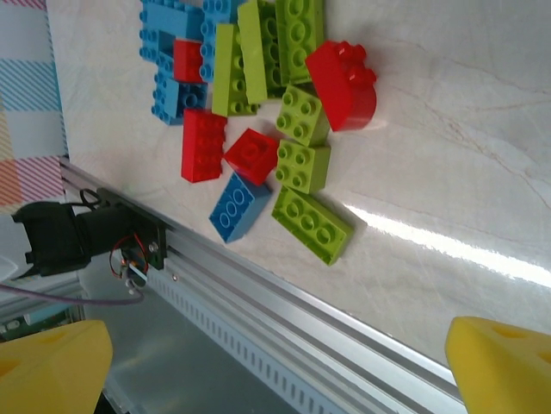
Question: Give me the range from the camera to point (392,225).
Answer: 21.7 centimetres.

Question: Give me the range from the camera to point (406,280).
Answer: 21.8 centimetres.

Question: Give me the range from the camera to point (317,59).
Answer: 19.3 centimetres.

